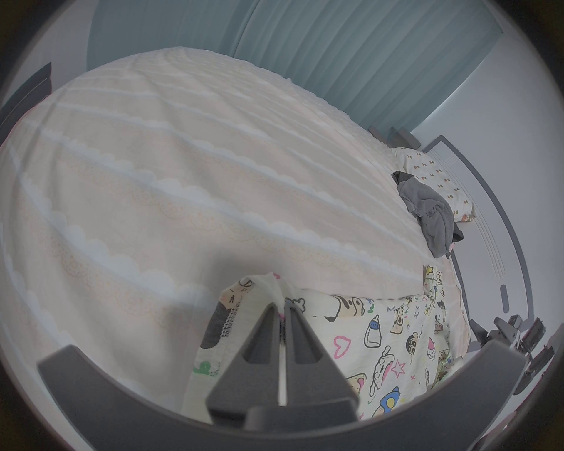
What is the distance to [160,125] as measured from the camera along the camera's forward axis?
138 millimetres

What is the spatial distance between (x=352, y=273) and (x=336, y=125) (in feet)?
1.652

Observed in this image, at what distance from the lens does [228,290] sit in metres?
0.100

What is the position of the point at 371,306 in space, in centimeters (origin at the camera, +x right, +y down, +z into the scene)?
(10.1, 9.0, 14.3)

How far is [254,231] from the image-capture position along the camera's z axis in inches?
5.18

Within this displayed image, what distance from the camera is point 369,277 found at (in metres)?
0.166

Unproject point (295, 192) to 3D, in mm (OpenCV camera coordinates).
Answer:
(17, -40, 181)

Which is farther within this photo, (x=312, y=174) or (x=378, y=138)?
(x=378, y=138)

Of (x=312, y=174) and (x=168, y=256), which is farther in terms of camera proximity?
(x=312, y=174)

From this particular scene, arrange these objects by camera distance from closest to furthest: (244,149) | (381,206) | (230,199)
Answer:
(230,199) < (244,149) < (381,206)

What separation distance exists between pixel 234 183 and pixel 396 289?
0.854 feet

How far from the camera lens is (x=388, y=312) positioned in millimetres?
151

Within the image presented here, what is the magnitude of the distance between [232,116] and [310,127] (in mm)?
205

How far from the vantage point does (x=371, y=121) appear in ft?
3.712

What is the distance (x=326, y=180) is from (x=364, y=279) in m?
0.154

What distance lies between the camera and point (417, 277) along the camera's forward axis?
0.239 meters

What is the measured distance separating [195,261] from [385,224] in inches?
12.21

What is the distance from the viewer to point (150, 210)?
98mm

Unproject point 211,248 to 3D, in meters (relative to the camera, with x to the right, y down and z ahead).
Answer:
(-0.053, 0.017, 0.109)

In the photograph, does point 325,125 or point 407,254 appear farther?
point 325,125

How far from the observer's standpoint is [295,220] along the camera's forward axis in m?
0.158

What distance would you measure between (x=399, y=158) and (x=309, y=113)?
881 millimetres

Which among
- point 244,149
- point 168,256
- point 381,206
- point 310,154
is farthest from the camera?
point 381,206
